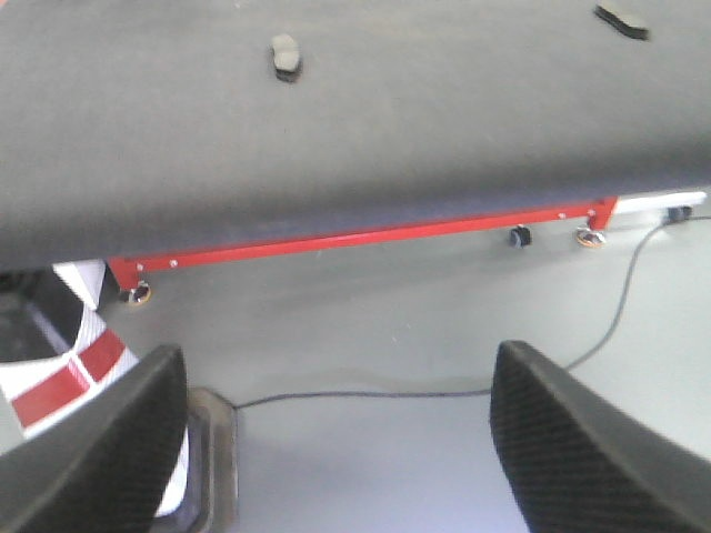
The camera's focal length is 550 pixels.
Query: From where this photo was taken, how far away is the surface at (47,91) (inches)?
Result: 27.3 inches
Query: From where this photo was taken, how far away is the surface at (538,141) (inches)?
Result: 23.5 inches
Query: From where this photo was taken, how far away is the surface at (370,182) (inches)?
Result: 22.4 inches
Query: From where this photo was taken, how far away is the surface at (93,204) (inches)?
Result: 21.7 inches
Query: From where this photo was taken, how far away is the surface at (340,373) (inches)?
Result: 51.1 inches
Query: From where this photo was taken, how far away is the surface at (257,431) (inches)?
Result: 47.3 inches
